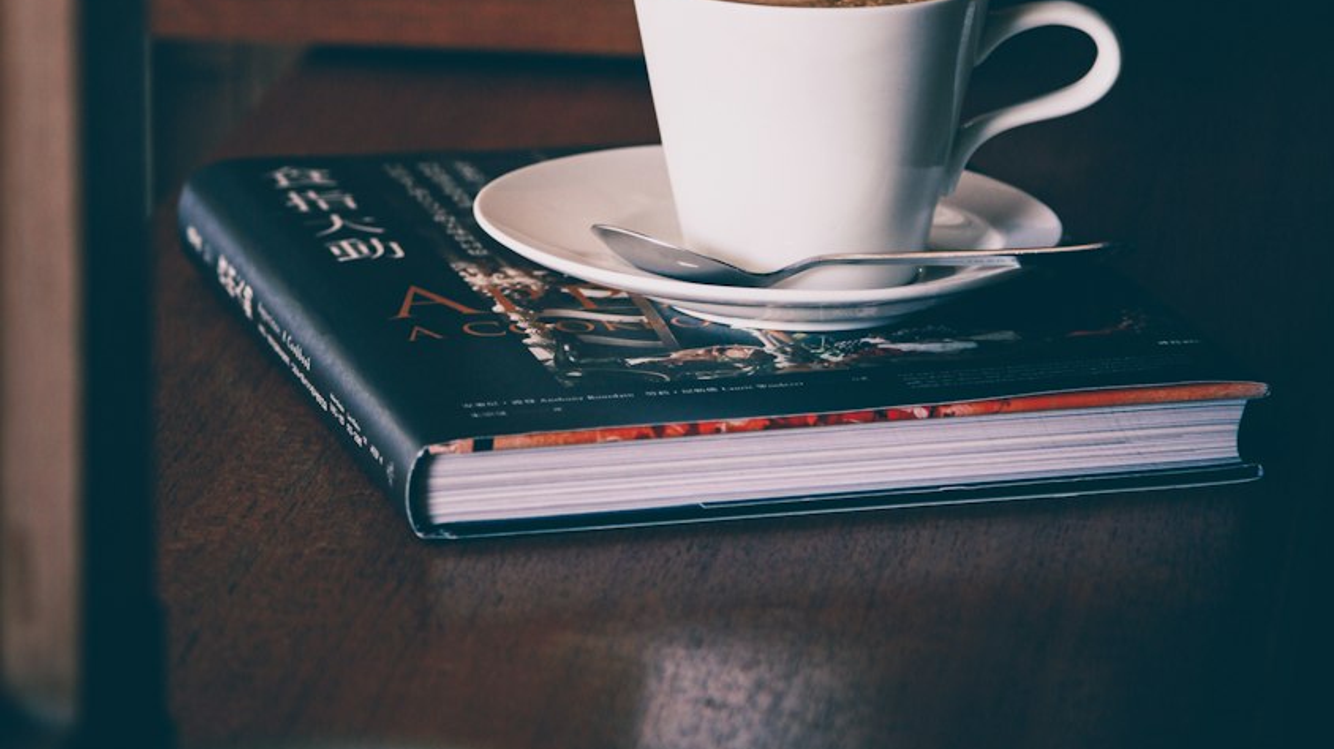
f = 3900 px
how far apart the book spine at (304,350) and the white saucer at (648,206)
117 mm

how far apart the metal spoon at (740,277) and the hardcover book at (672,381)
64 mm

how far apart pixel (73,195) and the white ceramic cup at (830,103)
328 mm

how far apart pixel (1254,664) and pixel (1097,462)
89 mm

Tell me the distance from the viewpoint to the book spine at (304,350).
916 mm

